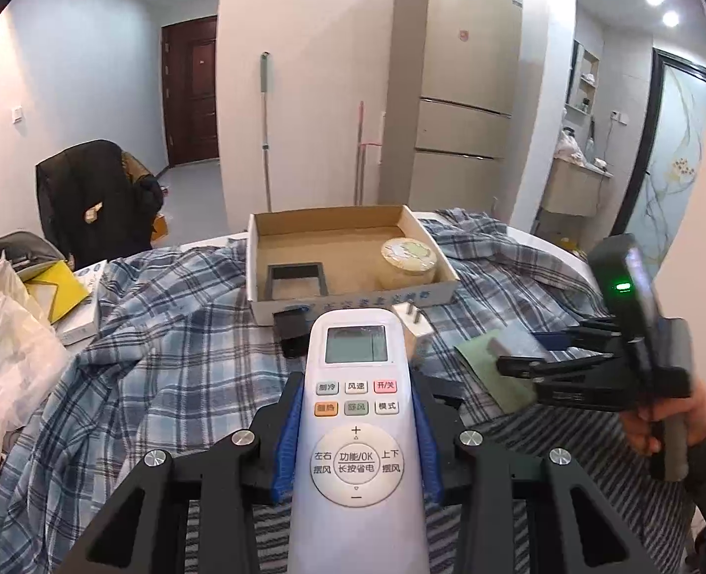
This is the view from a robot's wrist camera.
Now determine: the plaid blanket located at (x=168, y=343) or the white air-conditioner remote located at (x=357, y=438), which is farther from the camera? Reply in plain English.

Probably the plaid blanket.

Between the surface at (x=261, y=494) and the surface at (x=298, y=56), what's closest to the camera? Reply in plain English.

The surface at (x=261, y=494) is closest.

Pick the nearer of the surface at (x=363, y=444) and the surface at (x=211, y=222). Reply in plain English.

The closer one is the surface at (x=363, y=444).

